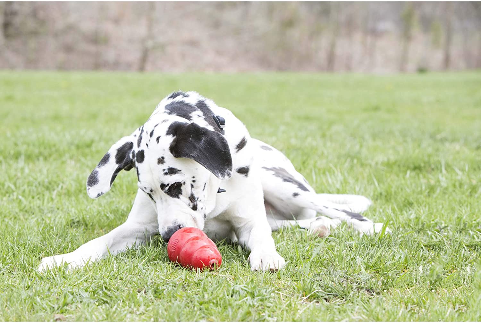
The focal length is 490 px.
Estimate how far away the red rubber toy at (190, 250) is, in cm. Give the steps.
Edge pixels: (167, 254), (221, 255)
Real size ≈ 30.4 cm
Apparent size = sqrt((221 - 167)^2 + (255 - 254)^2) = 54 px
Distance = focal length * real size / apparent size = 490 * 30.4 / 54 = 275.9 cm
